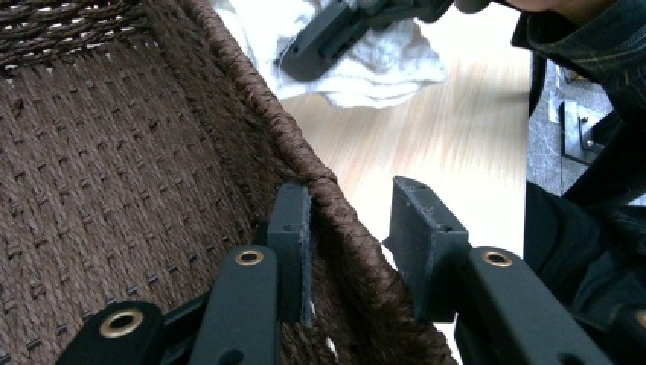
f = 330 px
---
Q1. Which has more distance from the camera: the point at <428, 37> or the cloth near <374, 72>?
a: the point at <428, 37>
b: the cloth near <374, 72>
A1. a

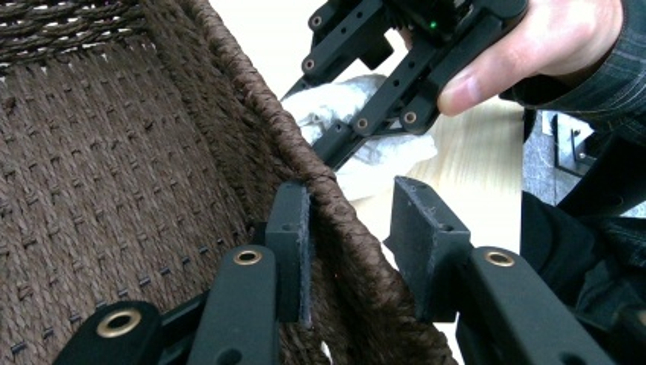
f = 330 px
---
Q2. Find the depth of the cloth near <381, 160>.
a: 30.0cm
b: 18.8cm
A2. b

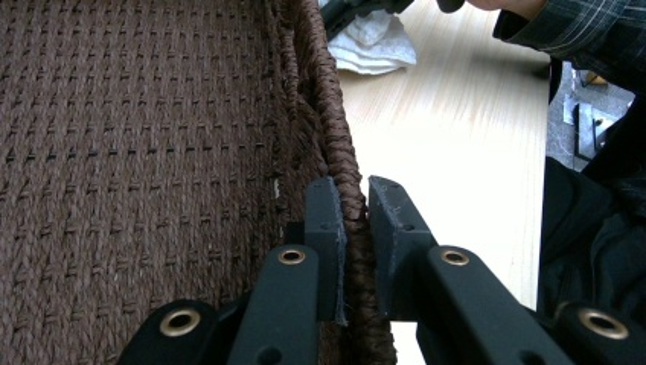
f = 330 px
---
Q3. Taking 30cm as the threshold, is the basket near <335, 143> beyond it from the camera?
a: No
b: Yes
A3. a

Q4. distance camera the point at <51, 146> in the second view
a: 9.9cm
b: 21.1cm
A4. b

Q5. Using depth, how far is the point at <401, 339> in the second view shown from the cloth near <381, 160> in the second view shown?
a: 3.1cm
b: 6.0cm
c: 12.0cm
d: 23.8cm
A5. c

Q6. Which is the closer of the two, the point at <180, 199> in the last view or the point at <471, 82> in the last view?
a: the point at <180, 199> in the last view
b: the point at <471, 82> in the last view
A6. a

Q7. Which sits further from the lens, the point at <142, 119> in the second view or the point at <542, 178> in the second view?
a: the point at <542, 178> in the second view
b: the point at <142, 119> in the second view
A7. a

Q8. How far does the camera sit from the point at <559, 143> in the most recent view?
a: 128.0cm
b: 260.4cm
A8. a

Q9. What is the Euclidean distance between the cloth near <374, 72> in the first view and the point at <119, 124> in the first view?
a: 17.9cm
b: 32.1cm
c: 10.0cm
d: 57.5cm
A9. a

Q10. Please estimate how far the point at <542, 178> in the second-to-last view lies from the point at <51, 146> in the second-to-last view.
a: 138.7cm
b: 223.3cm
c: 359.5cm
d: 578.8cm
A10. a

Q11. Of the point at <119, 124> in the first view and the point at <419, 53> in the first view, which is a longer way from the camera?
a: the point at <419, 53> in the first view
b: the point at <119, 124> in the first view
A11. b

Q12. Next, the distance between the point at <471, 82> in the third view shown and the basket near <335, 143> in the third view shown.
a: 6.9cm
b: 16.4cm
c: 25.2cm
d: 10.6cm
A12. c

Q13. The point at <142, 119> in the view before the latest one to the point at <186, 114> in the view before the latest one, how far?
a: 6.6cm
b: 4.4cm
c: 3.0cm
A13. c

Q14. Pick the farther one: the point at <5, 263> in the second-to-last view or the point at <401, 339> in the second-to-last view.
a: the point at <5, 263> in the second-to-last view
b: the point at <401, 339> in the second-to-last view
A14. a

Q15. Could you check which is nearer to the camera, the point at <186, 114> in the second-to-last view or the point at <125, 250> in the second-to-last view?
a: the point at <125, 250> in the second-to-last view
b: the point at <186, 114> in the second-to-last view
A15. a

